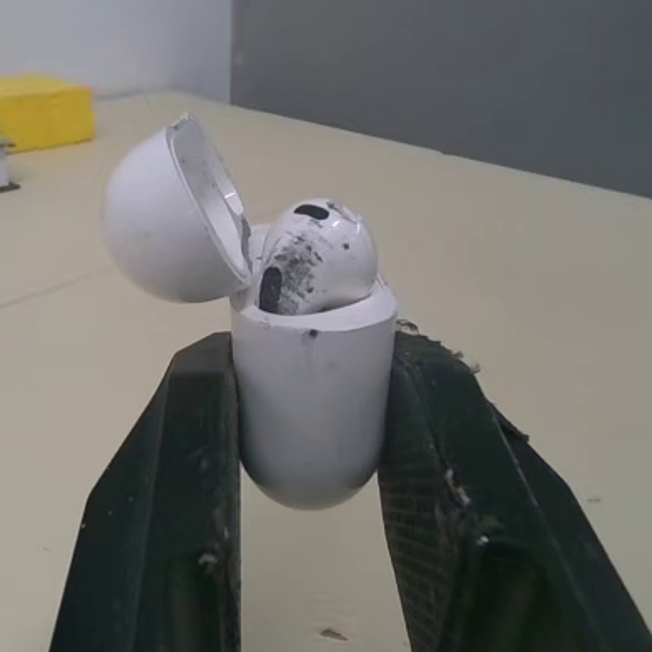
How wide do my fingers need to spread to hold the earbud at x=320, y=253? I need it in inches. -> About 0.5 in.
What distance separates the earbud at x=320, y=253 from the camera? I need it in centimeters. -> About 7.4 cm.
